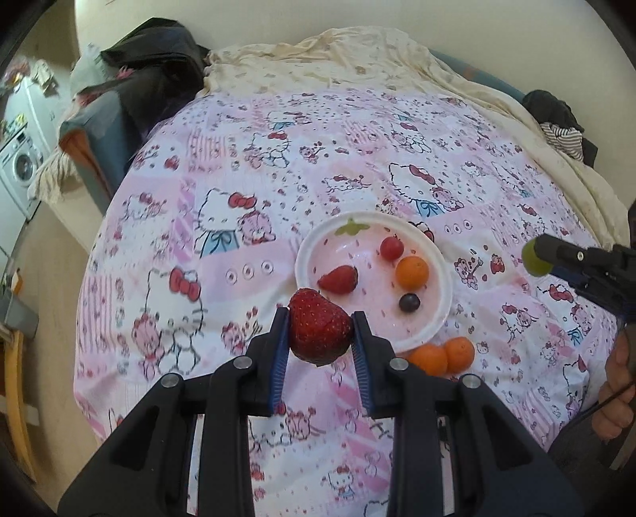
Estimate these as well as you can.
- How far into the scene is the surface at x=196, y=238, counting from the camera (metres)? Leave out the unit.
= 0.294
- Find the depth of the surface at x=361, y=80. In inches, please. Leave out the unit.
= 32.8
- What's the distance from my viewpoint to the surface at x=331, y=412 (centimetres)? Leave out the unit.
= 20.4
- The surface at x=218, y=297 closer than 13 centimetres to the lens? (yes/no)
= No
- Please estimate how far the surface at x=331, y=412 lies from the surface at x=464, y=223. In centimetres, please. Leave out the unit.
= 33.8
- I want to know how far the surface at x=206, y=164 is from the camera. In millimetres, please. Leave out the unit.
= 383
